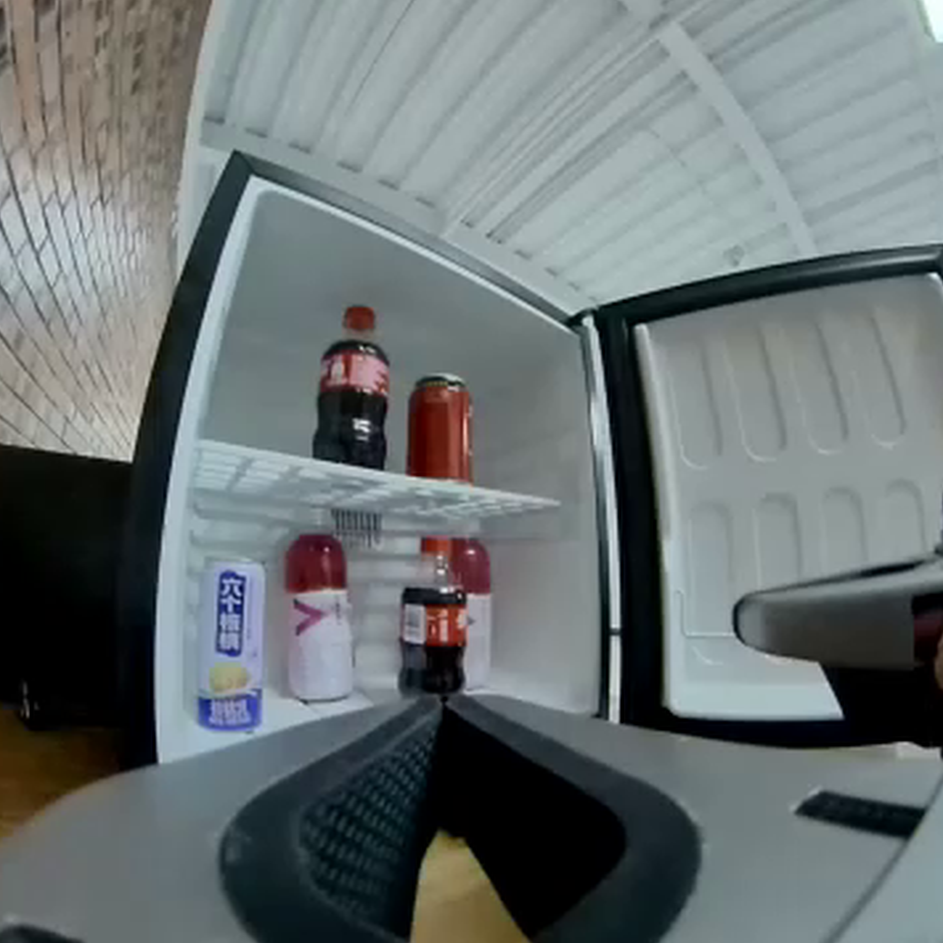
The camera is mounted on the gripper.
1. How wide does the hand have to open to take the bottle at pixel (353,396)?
That'd be about 58 mm.
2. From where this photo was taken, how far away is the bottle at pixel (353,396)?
319 mm, roughly.
